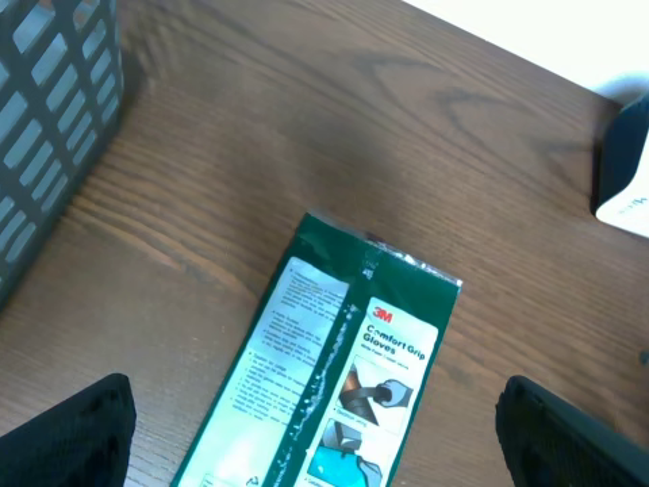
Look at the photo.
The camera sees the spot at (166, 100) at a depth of 37 cm.
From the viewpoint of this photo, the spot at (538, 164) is 44 cm away.
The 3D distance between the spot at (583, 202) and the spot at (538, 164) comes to 6 cm.
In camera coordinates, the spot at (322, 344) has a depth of 32 cm.
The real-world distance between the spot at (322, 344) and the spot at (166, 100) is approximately 24 cm.
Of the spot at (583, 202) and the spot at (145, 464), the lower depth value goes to the spot at (145, 464).
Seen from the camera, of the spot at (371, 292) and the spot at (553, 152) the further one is the spot at (553, 152).
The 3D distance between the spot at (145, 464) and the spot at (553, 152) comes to 45 cm.
